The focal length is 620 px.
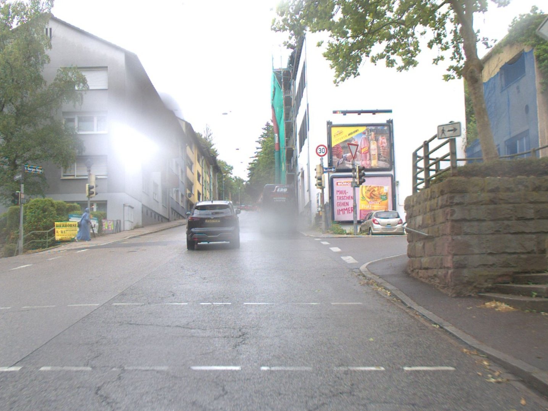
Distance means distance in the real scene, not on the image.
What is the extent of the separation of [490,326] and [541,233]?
3158mm

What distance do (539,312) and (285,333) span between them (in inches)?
132

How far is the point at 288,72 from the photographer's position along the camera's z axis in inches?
1970

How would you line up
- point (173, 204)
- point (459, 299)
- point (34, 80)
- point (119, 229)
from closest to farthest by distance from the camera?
point (459, 299) < point (34, 80) < point (119, 229) < point (173, 204)

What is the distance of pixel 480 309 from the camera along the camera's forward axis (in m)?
8.80

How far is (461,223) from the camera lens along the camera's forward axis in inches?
403

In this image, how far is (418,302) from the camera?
32.0ft

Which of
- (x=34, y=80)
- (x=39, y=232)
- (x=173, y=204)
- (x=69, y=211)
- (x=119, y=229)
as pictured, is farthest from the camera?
(x=173, y=204)

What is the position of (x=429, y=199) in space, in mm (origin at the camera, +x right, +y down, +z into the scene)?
(2874, -115, 11545)

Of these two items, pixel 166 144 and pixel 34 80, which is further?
pixel 166 144

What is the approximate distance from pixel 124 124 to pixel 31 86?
21.1 ft

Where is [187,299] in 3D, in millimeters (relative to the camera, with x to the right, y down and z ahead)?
(-1433, 1483, 10131)

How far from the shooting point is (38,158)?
35.3m

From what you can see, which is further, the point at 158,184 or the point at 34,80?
the point at 158,184

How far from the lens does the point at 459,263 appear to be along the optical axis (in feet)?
33.4

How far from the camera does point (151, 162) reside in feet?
149

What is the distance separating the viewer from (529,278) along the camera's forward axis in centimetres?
982

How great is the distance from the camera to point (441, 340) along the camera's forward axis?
23.6ft

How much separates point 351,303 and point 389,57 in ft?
30.2

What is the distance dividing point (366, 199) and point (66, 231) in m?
18.0

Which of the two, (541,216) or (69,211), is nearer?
(541,216)

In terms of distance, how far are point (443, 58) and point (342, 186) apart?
22.2 meters

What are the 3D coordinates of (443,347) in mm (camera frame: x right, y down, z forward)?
(1837, 1473, 6807)
